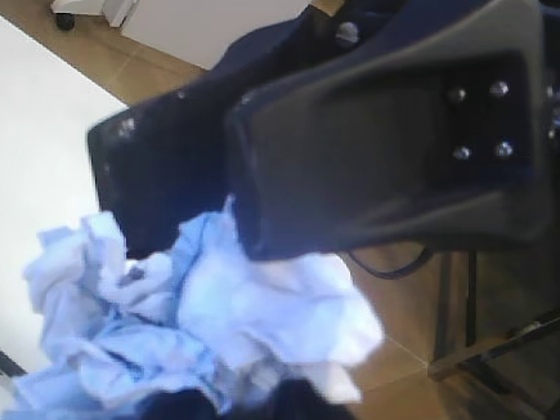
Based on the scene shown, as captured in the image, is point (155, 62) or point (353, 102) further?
point (155, 62)

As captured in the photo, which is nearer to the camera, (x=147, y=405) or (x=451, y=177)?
(x=147, y=405)

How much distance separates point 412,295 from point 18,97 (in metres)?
1.774

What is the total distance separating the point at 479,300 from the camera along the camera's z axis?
93.97 inches

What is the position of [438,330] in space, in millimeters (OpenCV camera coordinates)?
(525, 402, 2162)

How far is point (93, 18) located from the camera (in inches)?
71.23

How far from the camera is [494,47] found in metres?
0.123

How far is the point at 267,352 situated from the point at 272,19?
1857 mm

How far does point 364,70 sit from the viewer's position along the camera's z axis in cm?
11.5

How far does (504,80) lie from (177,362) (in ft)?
0.273

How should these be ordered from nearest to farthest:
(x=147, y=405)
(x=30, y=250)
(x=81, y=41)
1. (x=147, y=405)
2. (x=30, y=250)
3. (x=81, y=41)

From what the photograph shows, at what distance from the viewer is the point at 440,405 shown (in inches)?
77.72

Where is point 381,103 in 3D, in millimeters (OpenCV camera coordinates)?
(19, -20, 121)

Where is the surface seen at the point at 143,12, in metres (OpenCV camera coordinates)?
(-0.383, -0.555, 1.767)

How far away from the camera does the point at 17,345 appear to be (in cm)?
47.2

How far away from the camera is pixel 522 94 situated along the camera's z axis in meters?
0.127

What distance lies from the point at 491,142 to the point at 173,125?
0.068m

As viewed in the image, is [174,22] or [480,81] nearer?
[480,81]

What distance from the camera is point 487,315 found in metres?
2.367

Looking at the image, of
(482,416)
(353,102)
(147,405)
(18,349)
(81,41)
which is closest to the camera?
(147,405)

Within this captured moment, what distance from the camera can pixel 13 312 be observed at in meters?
0.483

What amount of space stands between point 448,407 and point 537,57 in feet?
6.643
